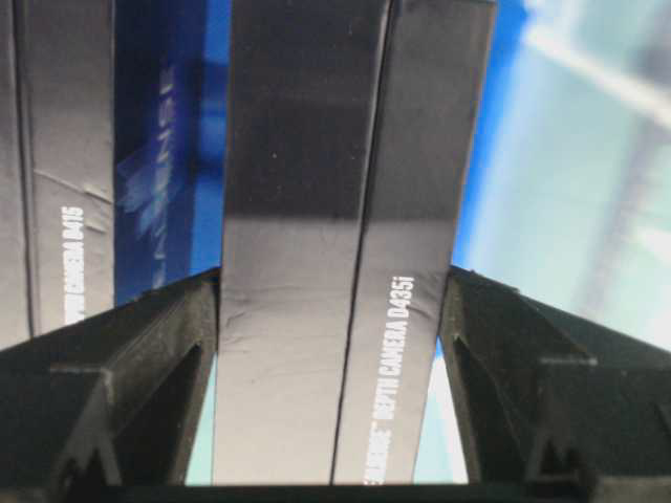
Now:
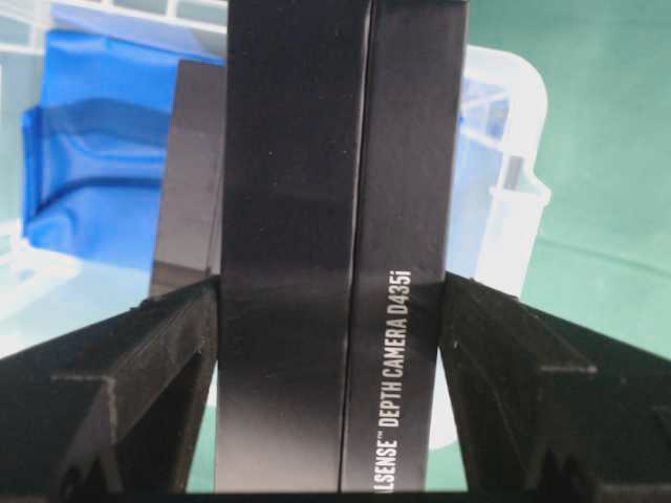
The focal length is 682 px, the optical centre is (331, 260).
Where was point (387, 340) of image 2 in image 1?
moved
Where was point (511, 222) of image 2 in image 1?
out of view
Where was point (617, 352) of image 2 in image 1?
on the gripper
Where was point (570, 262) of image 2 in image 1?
out of view
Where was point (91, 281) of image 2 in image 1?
out of view
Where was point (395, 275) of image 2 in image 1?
moved
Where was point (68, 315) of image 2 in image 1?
out of view
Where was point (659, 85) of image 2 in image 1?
out of view
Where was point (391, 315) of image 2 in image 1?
moved
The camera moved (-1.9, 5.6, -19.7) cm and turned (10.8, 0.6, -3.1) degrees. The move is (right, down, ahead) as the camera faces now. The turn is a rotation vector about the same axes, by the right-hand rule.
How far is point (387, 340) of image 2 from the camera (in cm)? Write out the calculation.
Match in image 1: it moved, so can't triangulate
Depth by eye ~ 14.4 cm
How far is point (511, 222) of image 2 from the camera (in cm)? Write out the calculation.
Match in image 1: out of view, so can't triangulate
Depth by eye ~ 31.2 cm
